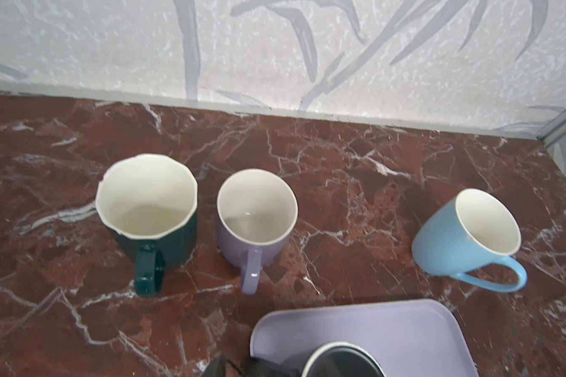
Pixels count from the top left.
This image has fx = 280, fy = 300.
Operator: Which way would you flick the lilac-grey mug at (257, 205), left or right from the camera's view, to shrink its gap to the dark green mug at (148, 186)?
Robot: left
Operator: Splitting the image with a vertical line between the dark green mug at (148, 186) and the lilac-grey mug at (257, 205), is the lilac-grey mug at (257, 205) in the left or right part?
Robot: right
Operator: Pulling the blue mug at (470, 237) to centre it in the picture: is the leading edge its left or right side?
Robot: left
